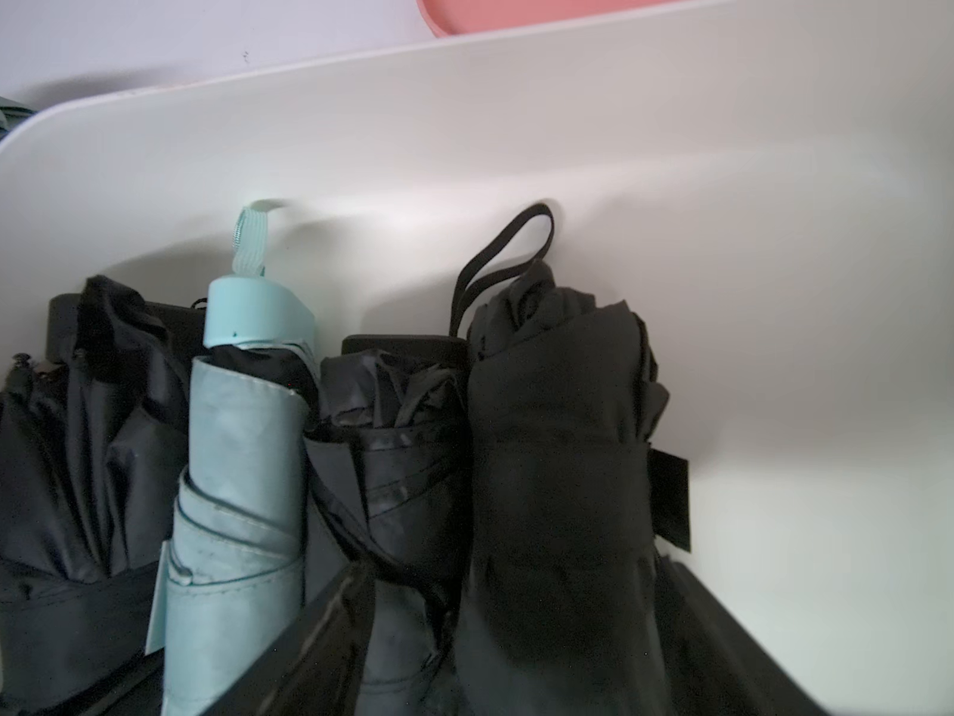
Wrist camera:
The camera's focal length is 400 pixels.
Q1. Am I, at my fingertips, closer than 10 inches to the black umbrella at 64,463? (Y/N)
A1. Y.

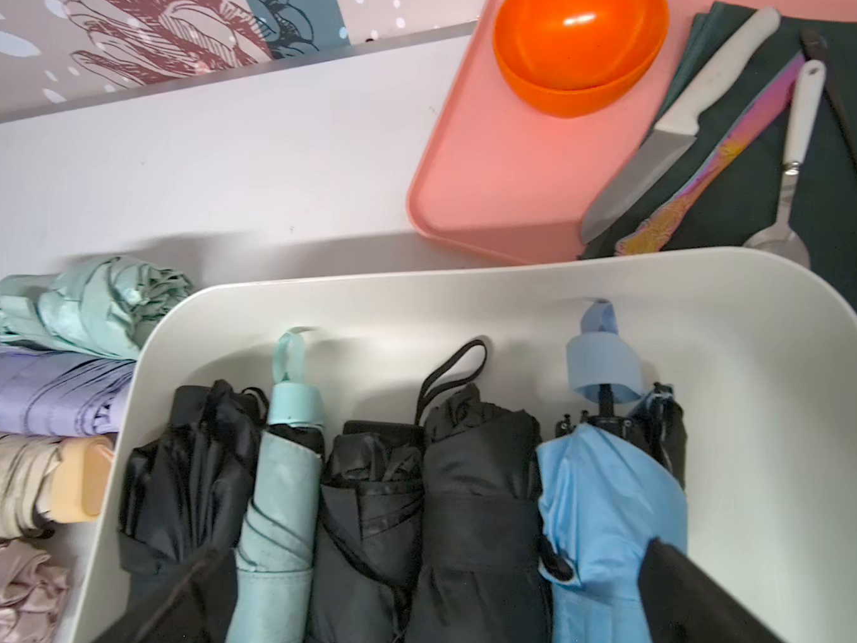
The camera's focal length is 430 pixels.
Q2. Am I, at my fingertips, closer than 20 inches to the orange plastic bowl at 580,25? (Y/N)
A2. Y.

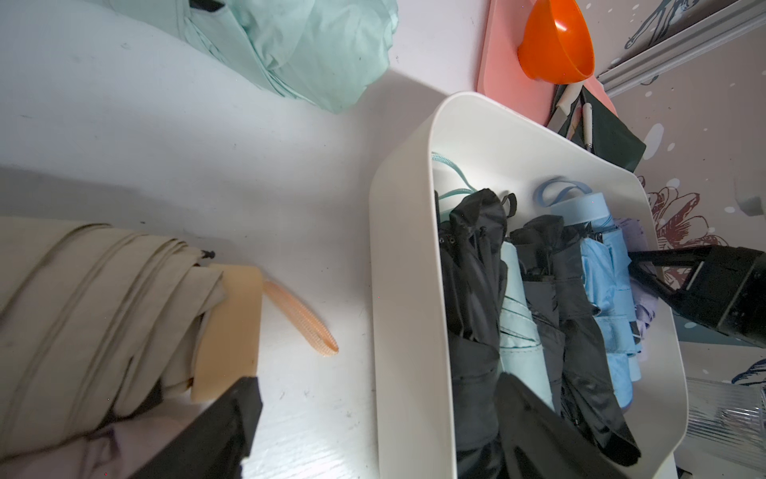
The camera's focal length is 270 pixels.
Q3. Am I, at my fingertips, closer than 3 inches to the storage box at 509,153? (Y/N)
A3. N.

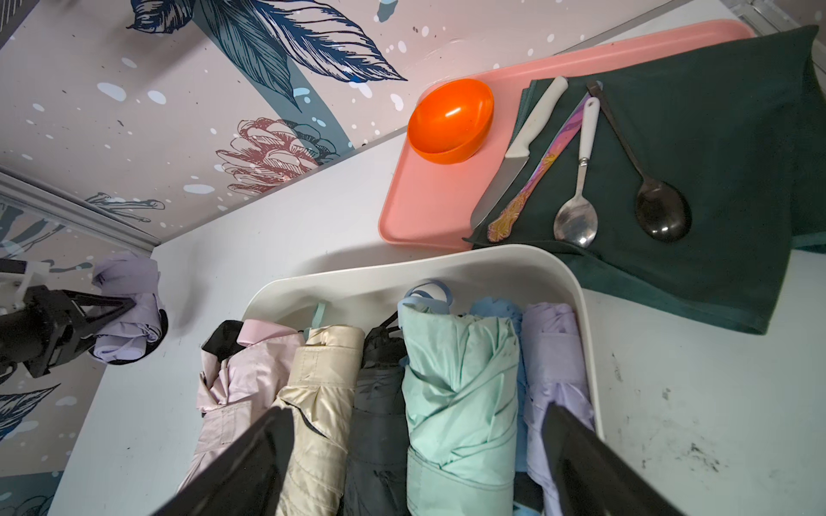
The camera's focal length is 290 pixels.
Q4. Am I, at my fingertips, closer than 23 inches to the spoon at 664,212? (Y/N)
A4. Y.

